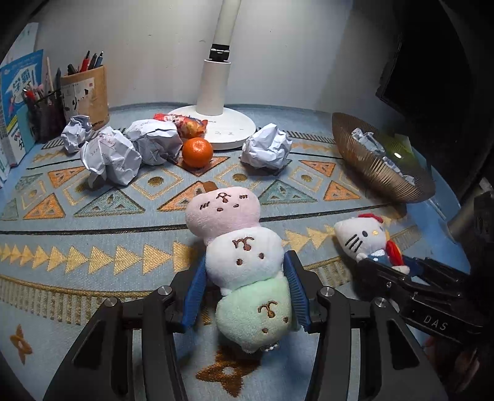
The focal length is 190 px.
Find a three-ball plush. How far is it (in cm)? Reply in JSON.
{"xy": [240, 255], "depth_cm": 10.4}
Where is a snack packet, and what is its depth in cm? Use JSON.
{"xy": [182, 123], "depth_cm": 21.7}
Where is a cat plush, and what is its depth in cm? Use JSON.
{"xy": [364, 238], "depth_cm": 15.3}
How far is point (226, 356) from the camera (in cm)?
10.0
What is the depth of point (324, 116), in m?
0.436
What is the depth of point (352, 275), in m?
0.165
